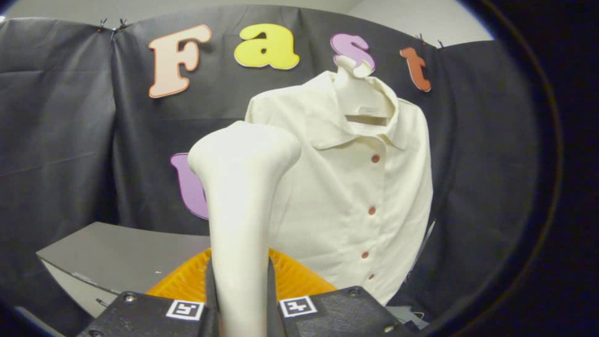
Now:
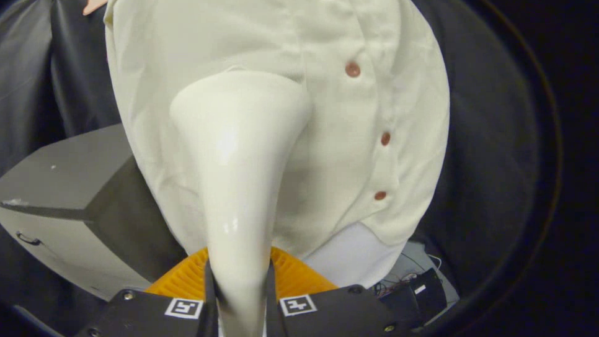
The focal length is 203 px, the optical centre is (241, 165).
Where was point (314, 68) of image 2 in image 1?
[358, 255]
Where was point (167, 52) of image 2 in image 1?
[293, 247]
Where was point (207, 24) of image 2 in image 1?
[317, 234]
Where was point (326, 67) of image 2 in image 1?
[363, 253]
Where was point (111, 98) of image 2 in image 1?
[173, 192]
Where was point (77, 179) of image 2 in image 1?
hidden
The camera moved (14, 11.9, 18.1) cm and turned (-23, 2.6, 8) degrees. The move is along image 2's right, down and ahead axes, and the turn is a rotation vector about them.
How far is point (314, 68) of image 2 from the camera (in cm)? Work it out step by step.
In image 1: (358, 255)
Lens distortion: too large to triangulate
Depth ≈ 14.4 cm
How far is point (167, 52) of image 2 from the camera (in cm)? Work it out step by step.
In image 1: (293, 247)
Lens distortion: too large to triangulate
Depth ≈ 13.7 cm
